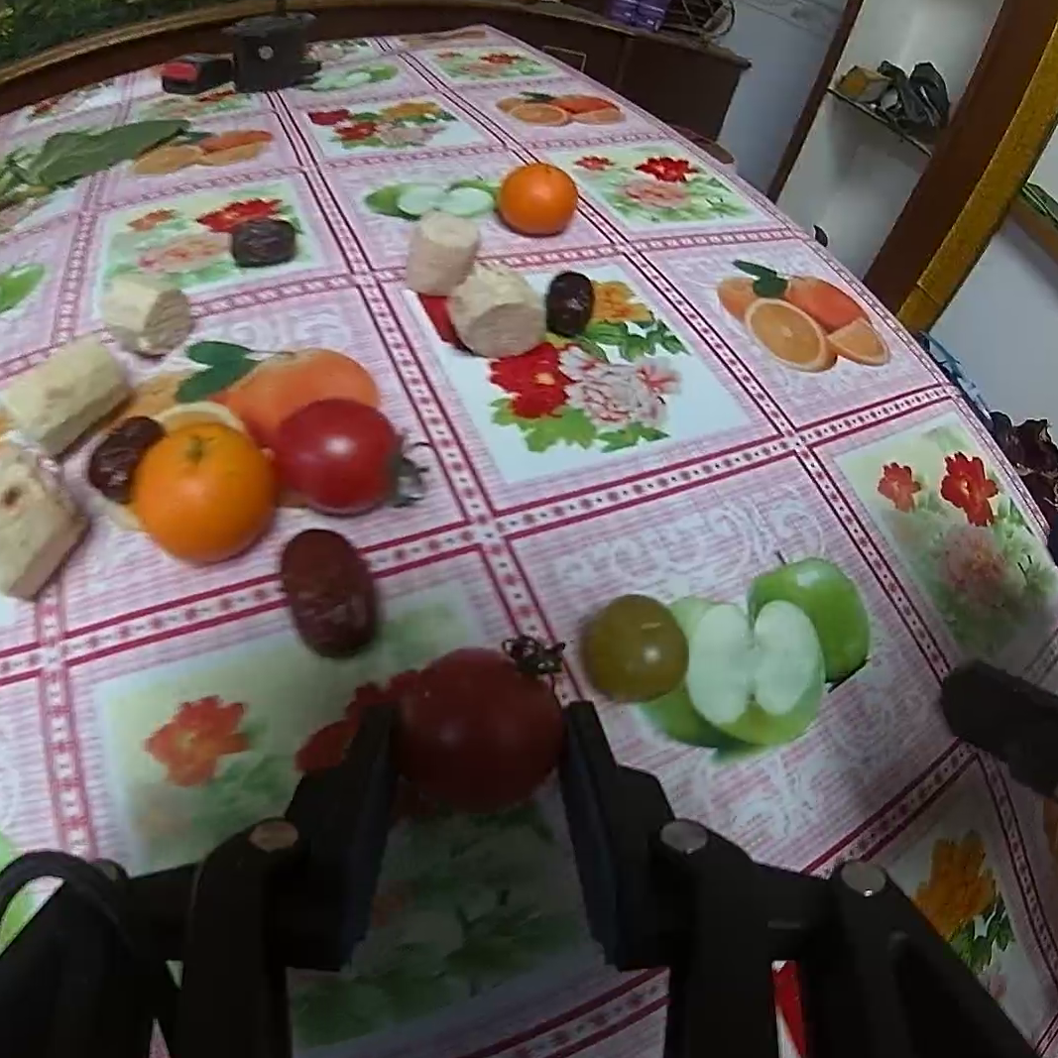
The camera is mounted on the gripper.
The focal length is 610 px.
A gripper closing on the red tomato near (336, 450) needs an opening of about 3.1 centimeters.
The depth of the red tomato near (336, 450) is 14.2 centimeters.
